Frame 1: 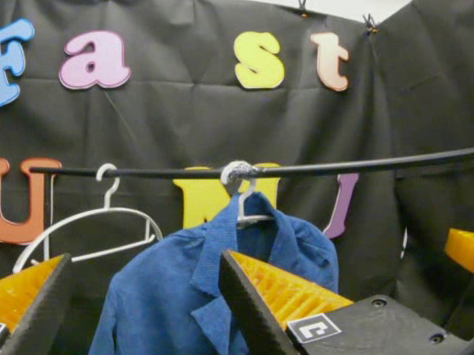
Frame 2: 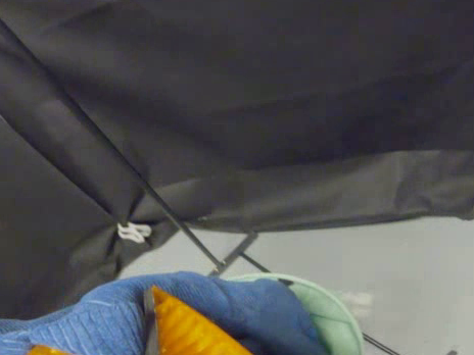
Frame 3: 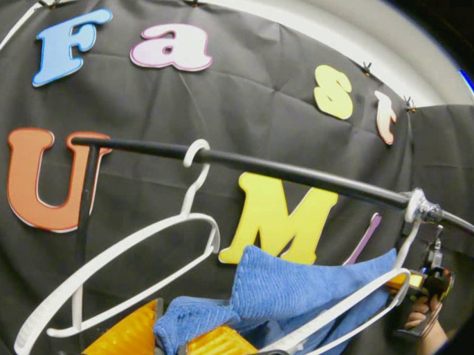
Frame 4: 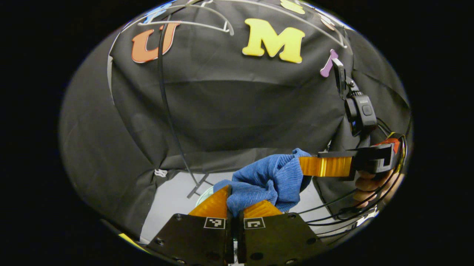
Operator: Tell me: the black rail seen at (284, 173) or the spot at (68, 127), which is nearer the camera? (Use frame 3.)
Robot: The black rail seen at (284, 173) is closest.
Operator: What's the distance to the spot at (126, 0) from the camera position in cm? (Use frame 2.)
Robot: 37 cm or so.
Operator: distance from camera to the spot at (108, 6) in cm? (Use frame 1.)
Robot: Roughly 73 cm from the viewpoint.
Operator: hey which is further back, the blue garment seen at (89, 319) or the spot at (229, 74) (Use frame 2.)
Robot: The spot at (229, 74), I'd say.
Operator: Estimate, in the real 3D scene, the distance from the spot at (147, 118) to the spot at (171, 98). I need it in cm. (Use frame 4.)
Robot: They're about 25 cm apart.
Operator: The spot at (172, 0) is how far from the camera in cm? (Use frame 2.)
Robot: Roughly 37 cm.
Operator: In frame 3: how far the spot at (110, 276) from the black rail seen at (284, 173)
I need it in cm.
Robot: That's roughly 49 cm.
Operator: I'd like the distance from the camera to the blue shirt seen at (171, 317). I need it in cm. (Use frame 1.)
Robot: That's 33 cm.
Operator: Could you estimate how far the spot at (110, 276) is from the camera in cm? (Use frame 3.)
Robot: It's 42 cm away.
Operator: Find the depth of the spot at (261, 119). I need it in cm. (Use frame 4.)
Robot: The camera is 67 cm from the spot at (261, 119).
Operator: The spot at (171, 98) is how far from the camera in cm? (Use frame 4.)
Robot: It's about 52 cm away.
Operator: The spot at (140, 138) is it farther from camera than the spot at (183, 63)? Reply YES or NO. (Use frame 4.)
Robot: YES
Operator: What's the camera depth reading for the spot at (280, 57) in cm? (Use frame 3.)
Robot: Maybe 63 cm.
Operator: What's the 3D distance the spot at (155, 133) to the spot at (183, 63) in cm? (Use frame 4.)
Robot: It's about 56 cm.
